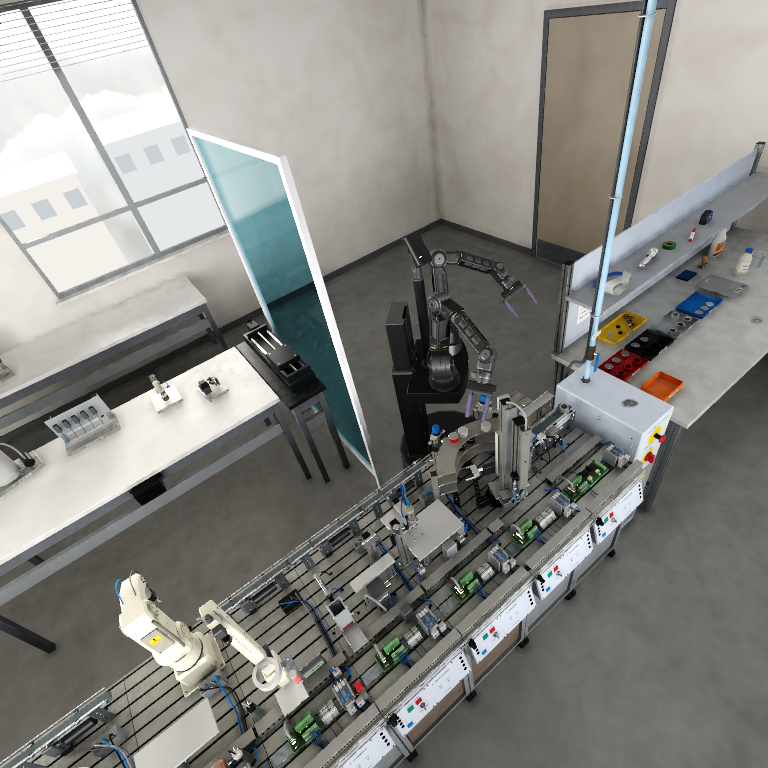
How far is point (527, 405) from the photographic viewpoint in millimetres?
2301

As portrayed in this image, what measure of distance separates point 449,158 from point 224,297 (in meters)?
2.99

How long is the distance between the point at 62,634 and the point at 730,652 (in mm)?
3531

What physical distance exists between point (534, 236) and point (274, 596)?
4.28 metres

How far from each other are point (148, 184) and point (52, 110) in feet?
4.21

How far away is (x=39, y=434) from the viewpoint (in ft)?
13.36

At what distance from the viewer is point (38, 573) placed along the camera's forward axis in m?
2.30

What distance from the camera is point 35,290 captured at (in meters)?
3.67

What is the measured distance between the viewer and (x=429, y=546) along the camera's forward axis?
66.79 inches

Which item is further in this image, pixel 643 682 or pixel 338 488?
pixel 338 488

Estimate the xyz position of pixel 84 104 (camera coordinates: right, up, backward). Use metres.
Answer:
(-3.951, 3.688, -5.906)

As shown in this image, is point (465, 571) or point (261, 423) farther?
point (261, 423)

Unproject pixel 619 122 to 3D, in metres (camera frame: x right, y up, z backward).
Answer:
(1.822, 2.023, -3.463)

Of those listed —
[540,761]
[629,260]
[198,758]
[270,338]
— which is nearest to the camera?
[198,758]

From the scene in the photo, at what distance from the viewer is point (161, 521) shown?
3.12 meters

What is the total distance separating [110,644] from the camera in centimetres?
254.7

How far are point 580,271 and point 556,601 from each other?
163.7cm

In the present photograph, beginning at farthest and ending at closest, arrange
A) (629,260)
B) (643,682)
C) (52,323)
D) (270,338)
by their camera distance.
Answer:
1. (52,323)
2. (270,338)
3. (629,260)
4. (643,682)

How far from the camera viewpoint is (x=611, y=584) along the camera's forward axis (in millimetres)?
2325

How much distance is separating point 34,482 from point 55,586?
0.89 meters

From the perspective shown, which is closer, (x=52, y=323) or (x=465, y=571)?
(x=465, y=571)

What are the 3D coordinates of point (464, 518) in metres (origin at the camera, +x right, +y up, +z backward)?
(0.336, -0.562, -1.871)

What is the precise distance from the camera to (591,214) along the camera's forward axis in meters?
4.05
